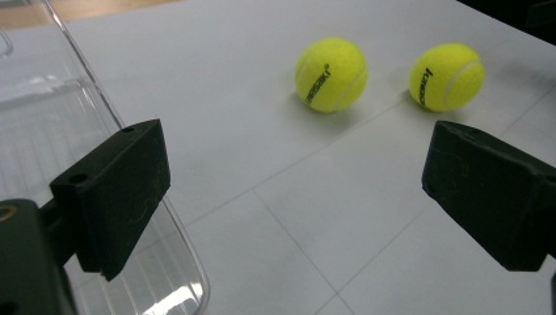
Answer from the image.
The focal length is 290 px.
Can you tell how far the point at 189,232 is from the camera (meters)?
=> It's 0.185 meters away.
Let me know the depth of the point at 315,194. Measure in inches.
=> Roughly 8.6 inches.
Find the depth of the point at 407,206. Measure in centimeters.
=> The camera is 22.4 centimeters from the point at 407,206.
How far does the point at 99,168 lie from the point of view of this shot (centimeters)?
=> Maybe 6.4 centimeters.
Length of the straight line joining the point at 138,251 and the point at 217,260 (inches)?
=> About 1.9 inches apart.
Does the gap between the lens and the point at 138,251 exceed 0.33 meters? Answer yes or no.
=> no
